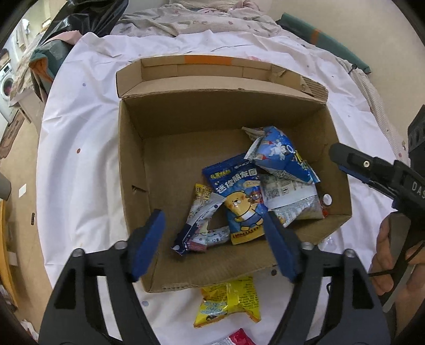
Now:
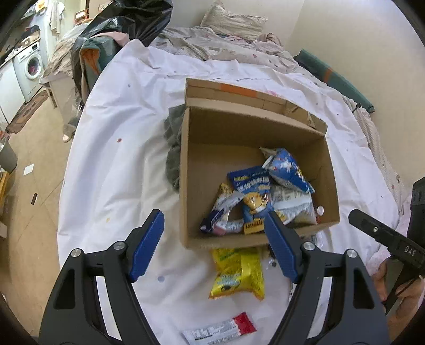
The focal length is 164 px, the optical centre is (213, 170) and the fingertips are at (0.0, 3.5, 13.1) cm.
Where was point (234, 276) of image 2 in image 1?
[219, 305]
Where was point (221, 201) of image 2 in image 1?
[196, 209]
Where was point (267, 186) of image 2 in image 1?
[255, 182]
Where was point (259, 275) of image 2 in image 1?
[252, 297]
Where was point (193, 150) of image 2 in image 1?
[155, 146]
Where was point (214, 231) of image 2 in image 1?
[192, 248]
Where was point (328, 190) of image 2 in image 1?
[336, 174]
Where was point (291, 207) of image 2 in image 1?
[291, 204]
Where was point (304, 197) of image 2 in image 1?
[307, 189]
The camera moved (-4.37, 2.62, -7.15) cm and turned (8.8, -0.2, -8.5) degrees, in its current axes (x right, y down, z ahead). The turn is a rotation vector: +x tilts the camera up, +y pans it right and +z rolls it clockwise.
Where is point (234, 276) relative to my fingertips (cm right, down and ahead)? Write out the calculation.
Same point in image 1: (219, 305)
Lens distortion: too large to triangulate
Estimated depth ≈ 18.3 cm
Right of the camera ≈ 2.8 cm
Down from the camera ≈ 14.2 cm
Offset = (right, down, depth) − fingertips = (2.8, 14.2, 18.3) − (0.0, 3.5, 13.1) = (2.8, 10.7, 5.2) cm
Is that point where the fingertips would close? no
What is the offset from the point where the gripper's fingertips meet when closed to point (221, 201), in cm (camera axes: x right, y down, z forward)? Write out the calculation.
Same point in image 1: (196, 209)
Lens distortion: small
With the camera's turn undone = (196, 209) rotated by (-8.8, 0.2, 8.5) degrees = (188, 234)
Shift in x = 188 − 221 = -33 px
Pixels from centre = 188 − 213 = -25 px
Depth = (focal length × move right − pixels from centre × move ahead) ÷ shift = (164 × (-4.37) − (-25) × (-7.15)) ÷ (-33) = (-716.68 − 178.75) ÷ (-33) = -895.43 ÷ (-33) = 27.1 cm
Right of the camera = (x − centre x) × depth ÷ focal length = (221 − 213) × 27.1 ÷ 164 = 1.3 cm
Down from the camera = (y − centre y) × depth ÷ focal length = (201 − 170) × 27.1 ÷ 164 = 5.1 cm
Offset = (right, down, depth) − fingertips = (1.3, 5.1, 27.1) − (0.0, 3.5, 13.1) = (1.3, 1.6, 14.0) cm
Is that point where the fingertips would close? no
